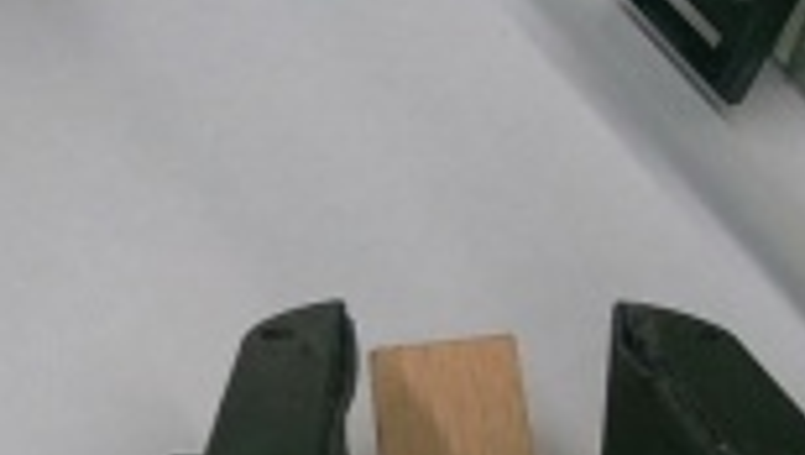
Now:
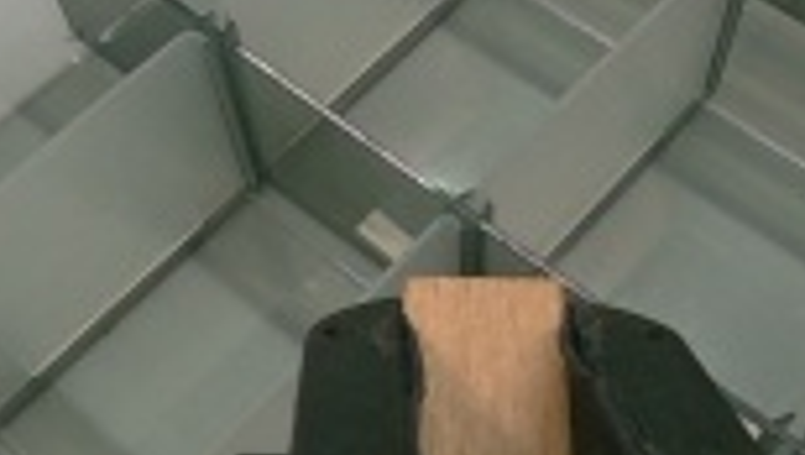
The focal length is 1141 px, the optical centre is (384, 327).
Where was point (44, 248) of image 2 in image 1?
out of view
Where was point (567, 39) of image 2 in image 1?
out of view
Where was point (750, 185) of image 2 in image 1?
out of view
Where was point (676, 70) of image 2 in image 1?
out of view
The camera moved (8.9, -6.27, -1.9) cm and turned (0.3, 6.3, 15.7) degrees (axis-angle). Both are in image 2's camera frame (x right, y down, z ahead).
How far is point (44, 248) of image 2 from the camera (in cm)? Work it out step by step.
In image 1: out of view, so can't triangulate
Estimated depth ≈ 16.3 cm
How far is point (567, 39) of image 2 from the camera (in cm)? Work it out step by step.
In image 1: out of view, so can't triangulate
Estimated depth ≈ 20.6 cm
